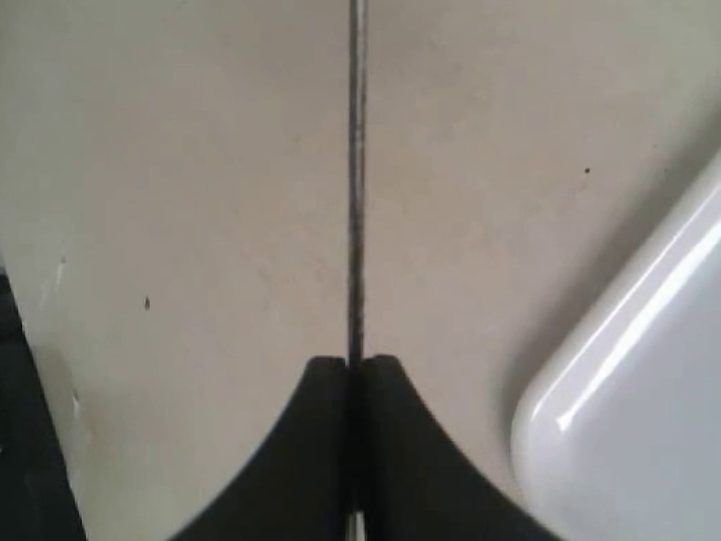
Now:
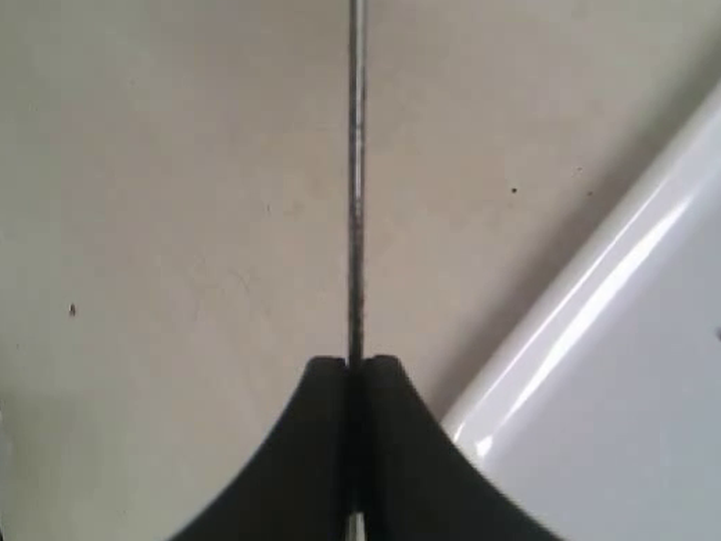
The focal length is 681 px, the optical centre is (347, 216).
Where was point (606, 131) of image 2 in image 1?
[682, 108]
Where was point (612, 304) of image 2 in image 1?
[693, 279]
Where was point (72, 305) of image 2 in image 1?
[147, 299]
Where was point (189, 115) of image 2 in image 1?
[256, 113]
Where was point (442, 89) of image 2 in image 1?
[510, 75]
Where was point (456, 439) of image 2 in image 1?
[535, 415]
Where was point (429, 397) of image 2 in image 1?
[505, 377]
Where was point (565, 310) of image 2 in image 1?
[644, 285]
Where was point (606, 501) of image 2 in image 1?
[692, 475]
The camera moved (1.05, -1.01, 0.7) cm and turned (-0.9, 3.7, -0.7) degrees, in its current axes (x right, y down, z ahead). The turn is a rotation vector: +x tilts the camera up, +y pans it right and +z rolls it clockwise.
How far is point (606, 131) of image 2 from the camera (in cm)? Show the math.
Match in image 1: (682, 108)
Lens distortion: small
With the camera's turn undone = (682, 108) rotated by (0.9, -3.7, 0.7) degrees = (631, 104)
Disparity in y = 104 - 131 = -27 px
Pixels from centre = 104 - 216 = -112 px
Depth = (focal length * move down - pixels from centre * move ahead) / disparity = (681 * (-1.01) - (-112) * 0.7) / (-27) = (-687.81 - (-78.4)) / (-27) = -609.41 / (-27) = 22.6 cm
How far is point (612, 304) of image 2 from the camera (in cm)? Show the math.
Match in image 1: (693, 279)
Lens distortion: small
With the camera's turn undone = (693, 279) rotated by (0.9, -3.7, 0.7) degrees = (638, 270)
Disparity in y = 270 - 304 = -34 px
Pixels from centre = 270 - 216 = 54 px
Depth = (focal length * move down - pixels from centre * move ahead) / disparity = (681 * (-1.01) - 54 * 0.7) / (-34) = (-687.81 - 37.8) / (-34) = -725.61 / (-34) = 21.3 cm
